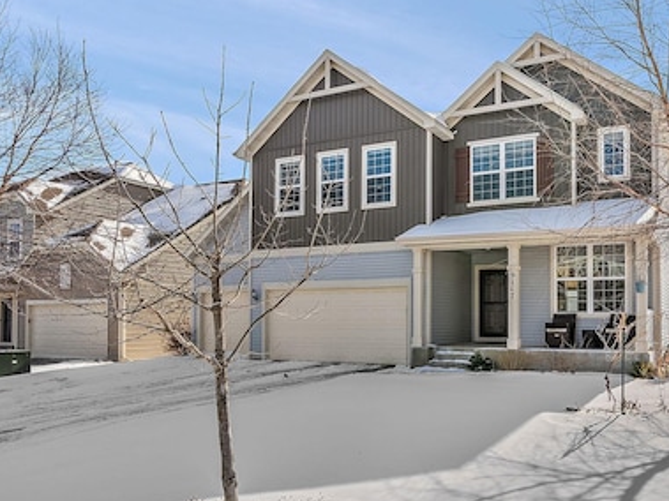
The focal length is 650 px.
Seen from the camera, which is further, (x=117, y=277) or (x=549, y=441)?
(x=549, y=441)

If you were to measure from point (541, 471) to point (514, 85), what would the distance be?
1147cm

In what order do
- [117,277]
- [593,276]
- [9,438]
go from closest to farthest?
[117,277] < [9,438] < [593,276]

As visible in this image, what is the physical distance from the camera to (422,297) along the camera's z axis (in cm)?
1531

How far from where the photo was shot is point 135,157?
603 centimetres

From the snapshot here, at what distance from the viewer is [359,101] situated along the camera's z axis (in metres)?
17.2

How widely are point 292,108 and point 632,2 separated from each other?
10.4 meters

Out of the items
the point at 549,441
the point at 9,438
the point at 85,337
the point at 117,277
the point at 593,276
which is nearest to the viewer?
the point at 117,277

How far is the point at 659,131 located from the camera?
32.4ft

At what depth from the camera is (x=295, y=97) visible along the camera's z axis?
1790 centimetres

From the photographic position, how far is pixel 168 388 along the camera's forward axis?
13.2 m

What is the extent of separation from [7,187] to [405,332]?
33.0ft

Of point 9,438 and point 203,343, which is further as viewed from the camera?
point 203,343

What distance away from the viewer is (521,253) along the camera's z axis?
14762mm

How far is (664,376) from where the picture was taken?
1165 cm

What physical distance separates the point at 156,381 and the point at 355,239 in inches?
228

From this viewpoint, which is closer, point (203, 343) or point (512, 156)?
point (512, 156)

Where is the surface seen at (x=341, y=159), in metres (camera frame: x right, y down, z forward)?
(0.23, -2.42, 17.45)

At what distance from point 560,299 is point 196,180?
36.0ft

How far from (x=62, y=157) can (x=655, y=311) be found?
14404 mm

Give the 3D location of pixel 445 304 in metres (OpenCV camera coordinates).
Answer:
(2.80, 1.34, 16.03)

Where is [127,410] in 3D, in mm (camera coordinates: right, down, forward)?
(-3275, 2568, 10849)

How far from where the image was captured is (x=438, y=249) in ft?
49.7
